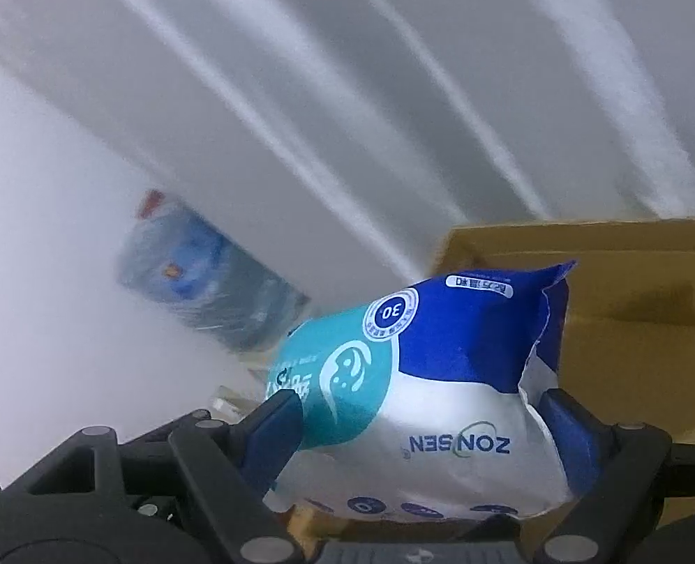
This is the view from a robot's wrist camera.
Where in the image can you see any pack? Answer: (425, 392)
